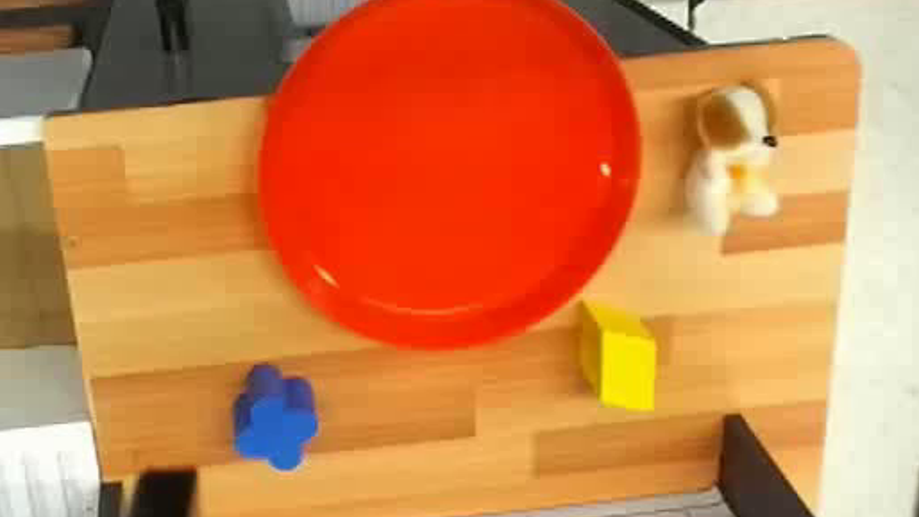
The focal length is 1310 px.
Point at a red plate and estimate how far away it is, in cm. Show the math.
Position in the image: (455, 135)
Opposite edges: (260, 162), (639, 162)
Span in the image = 639 - 260 = 379 px
Actual span ≈ 17.8 cm
Distance from the camera = focal length · actual span / span in the image = 1310 · 17.8 / 379 = 61.5 cm
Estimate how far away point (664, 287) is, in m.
0.663
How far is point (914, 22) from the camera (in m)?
1.181
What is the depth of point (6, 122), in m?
0.618
